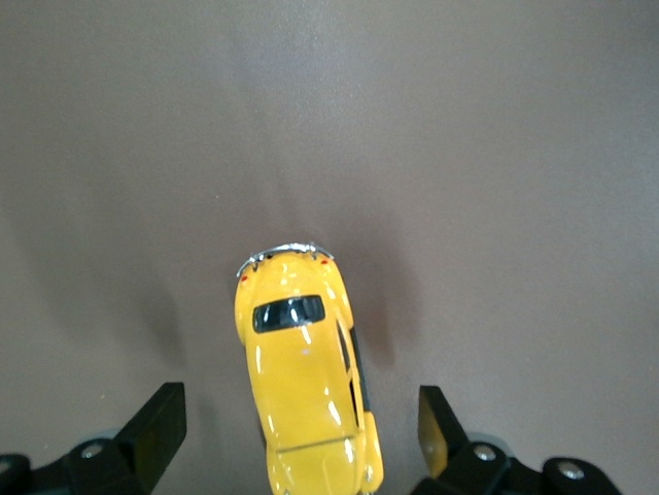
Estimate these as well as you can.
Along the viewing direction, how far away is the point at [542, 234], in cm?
roughly 17.2 cm
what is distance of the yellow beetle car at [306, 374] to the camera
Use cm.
roughly 14.2 cm
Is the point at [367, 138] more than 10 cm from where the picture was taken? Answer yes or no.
yes
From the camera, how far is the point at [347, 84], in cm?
roughly 16.6 cm
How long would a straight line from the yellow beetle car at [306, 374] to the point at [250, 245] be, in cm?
roughly 5.9 cm
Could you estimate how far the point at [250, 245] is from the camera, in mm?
roughly 169 mm
